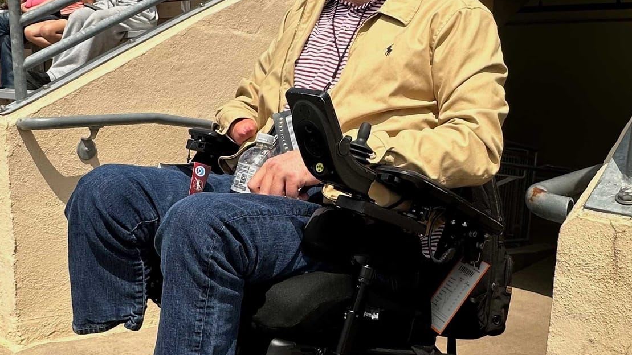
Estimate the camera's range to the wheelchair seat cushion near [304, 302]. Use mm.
1355 mm
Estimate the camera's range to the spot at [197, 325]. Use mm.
1362 mm
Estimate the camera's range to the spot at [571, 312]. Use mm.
1258 mm
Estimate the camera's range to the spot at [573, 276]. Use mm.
1250 mm
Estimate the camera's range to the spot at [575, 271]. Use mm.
1245 mm
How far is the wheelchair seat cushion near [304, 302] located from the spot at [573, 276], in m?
0.447 m
